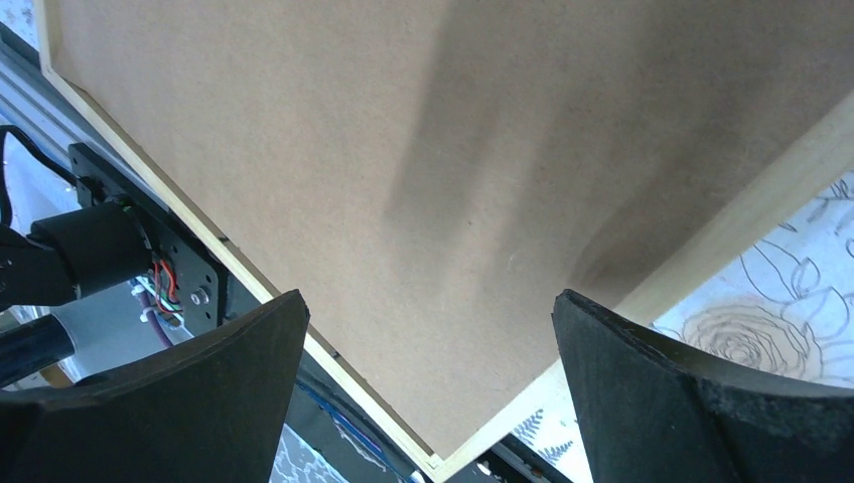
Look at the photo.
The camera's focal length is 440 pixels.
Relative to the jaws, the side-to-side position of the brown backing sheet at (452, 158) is 1 centimeter to the right.
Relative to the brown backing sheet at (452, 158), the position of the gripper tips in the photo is lower.
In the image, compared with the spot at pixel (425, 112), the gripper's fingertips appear lower.
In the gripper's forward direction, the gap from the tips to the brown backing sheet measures 6 centimeters.
